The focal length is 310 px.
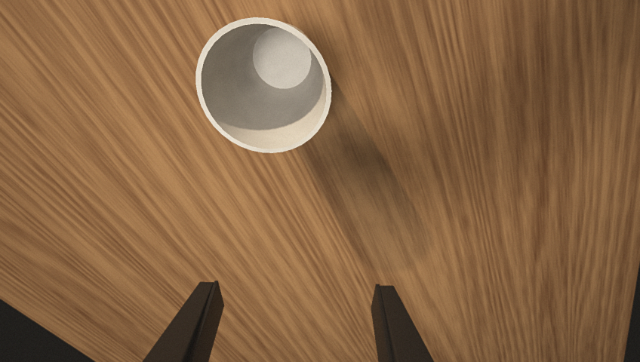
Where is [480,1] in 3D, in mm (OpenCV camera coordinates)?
(128, -144, 249)

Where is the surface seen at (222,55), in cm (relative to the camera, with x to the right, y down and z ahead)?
(-6.3, -8.1, 20.1)

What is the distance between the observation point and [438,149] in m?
0.32

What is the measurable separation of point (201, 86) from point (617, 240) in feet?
1.64

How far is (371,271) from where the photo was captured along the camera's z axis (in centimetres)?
41.7

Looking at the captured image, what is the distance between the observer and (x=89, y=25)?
26.0cm

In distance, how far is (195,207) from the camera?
1.183ft

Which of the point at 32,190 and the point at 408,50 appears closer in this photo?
the point at 408,50

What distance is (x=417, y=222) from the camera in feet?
1.22

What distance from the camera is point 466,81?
282 mm

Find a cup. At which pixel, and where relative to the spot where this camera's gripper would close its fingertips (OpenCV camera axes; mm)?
(263, 84), offset (-42, -122, 172)

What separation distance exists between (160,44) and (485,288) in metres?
0.48

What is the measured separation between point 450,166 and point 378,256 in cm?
14.7

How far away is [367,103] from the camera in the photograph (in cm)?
29.4

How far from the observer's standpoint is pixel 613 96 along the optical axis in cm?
28.9

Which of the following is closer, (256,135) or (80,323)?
(256,135)

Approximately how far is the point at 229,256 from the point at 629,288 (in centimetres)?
54.8
